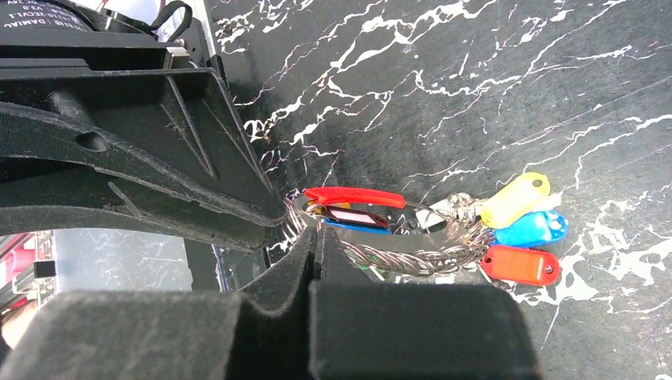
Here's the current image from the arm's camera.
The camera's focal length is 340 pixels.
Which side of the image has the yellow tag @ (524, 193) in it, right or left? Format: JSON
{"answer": "right"}
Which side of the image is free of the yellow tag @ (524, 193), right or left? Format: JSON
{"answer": "left"}
